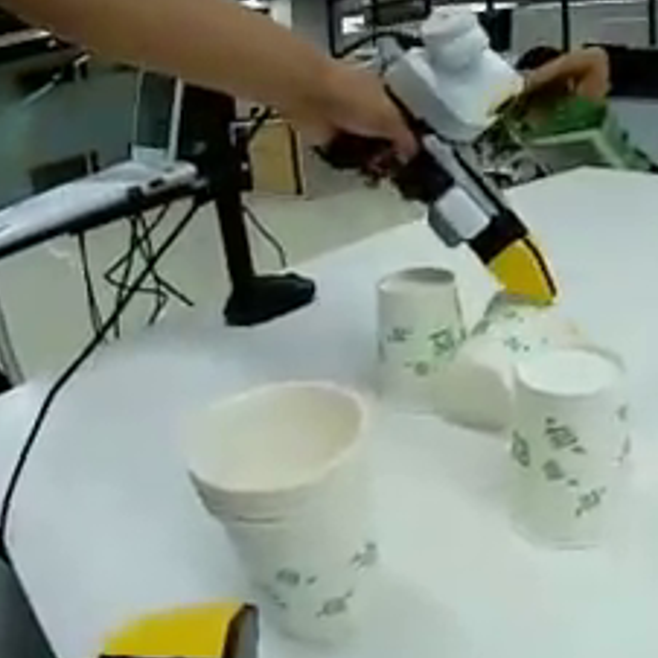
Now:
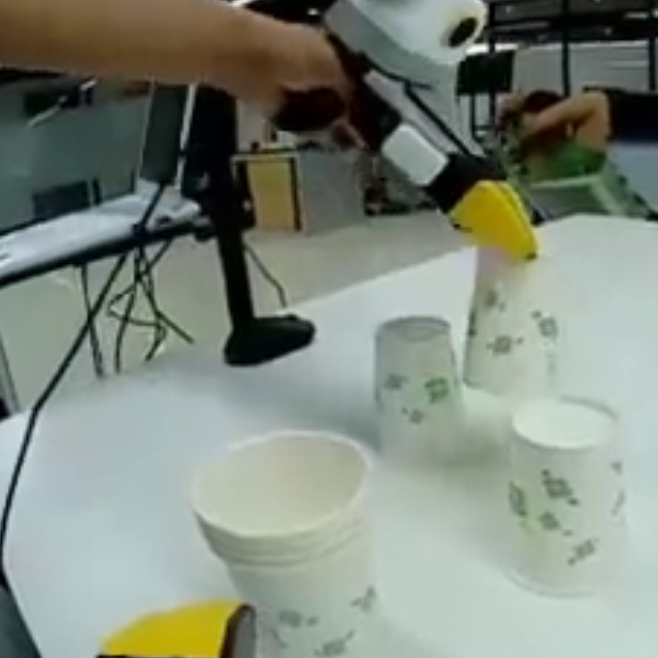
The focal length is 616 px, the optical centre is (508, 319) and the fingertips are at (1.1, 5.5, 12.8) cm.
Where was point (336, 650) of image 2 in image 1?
[336, 608]
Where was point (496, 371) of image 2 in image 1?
[500, 320]
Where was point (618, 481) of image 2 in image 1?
[624, 428]
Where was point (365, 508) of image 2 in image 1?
[365, 459]
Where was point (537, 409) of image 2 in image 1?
[540, 356]
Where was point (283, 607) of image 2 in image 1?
[282, 565]
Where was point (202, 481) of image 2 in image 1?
[196, 437]
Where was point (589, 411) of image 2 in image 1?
[594, 358]
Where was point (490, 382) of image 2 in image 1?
[494, 332]
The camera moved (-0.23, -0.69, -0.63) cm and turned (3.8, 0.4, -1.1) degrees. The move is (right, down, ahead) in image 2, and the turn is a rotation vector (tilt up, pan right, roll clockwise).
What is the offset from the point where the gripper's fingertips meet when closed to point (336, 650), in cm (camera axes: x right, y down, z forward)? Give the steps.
In image 1: (336, 608)
Lens distortion: too large to triangulate
Estimated depth: about 22.6 cm
Right of the camera: about -7.3 cm
Down from the camera: about 14.0 cm
From the fingertips = (right, down, depth) - fingertips = (-7.3, 14.0, 22.6) - (1.1, 5.5, 12.8) = (-8.4, 8.5, 9.8) cm
Between the fingers? no
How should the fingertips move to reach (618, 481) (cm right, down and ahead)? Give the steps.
In image 1: (624, 428)
Lens distortion: small
Corrected for the turn = (624, 428) rotated by (-3.8, -0.4, 1.1) degrees = (619, 473)
Parallax in y = 473 - 481 = -8 px, too small to triangulate
Estimated depth: about 29.1 cm
Right of the camera: about 5.4 cm
Down from the camera: about 8.0 cm
From the fingertips = (right, down, depth) - fingertips = (5.4, 8.0, 29.1) - (1.1, 5.5, 12.8) = (4.3, 2.5, 16.3) cm
Between the fingers? no
